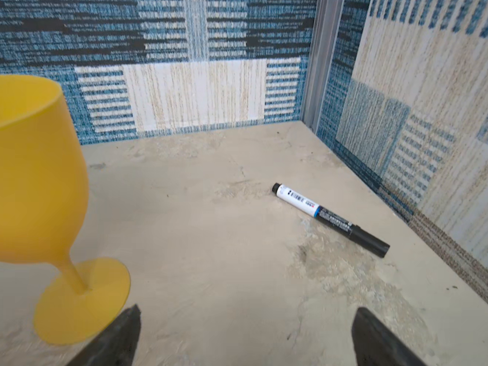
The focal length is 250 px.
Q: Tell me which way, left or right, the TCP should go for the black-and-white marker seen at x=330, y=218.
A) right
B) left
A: A
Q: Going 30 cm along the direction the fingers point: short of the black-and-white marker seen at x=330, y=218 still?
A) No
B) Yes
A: A
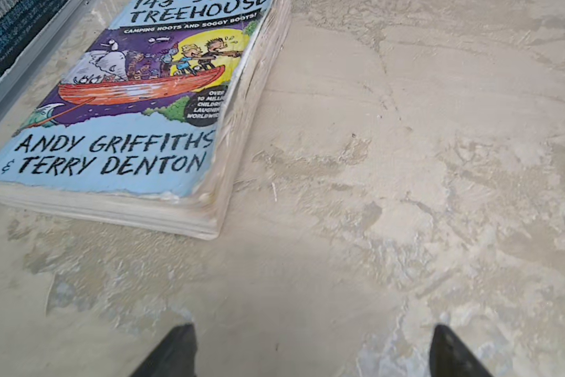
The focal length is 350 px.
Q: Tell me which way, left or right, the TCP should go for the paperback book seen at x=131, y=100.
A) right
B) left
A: B
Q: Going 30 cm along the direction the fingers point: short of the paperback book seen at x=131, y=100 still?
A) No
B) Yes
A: A
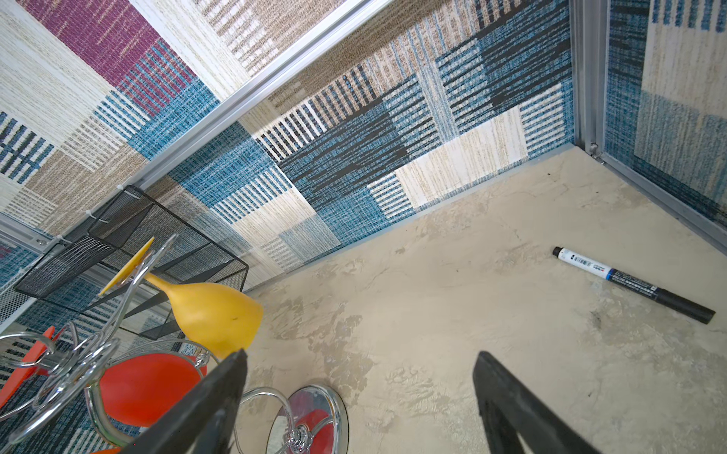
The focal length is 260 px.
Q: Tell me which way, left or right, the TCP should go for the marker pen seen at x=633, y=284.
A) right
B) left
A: A
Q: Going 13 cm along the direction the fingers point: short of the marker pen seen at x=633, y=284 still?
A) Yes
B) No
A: A
